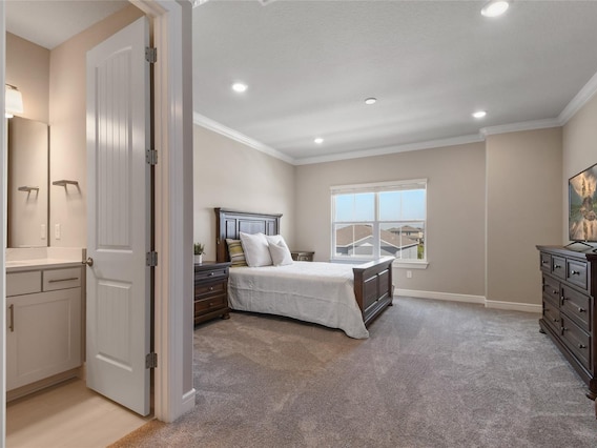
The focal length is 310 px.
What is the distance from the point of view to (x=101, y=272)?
81.3 inches

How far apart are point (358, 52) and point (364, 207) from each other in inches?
139

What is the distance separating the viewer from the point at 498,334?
3.37 metres

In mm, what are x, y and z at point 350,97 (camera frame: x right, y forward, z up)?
(604, 3586, 1468)

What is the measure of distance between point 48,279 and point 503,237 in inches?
207

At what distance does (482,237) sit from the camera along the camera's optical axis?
15.9 ft

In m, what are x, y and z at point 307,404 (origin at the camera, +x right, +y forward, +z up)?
(0.06, 2.01, -1.17)

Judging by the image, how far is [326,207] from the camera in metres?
6.22

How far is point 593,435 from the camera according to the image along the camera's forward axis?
1.71 meters

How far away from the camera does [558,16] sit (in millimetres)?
2221

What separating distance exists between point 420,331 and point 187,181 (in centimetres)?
297

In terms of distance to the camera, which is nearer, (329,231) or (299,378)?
(299,378)

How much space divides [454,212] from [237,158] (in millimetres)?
3662

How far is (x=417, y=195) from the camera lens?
544 centimetres

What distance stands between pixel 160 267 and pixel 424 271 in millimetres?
4597

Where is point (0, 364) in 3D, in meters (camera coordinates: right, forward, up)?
(-0.94, 0.98, -0.44)

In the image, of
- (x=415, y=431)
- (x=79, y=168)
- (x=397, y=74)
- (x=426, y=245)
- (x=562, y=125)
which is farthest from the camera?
(x=426, y=245)

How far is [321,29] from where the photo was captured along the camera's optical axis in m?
2.40

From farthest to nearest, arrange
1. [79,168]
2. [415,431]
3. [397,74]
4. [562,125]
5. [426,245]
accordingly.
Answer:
[426,245] → [562,125] → [397,74] → [79,168] → [415,431]

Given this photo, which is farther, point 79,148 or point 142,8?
point 79,148

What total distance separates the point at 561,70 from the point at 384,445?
12.0 ft

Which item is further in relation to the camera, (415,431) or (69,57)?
(69,57)

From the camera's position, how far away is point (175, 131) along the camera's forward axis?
184cm
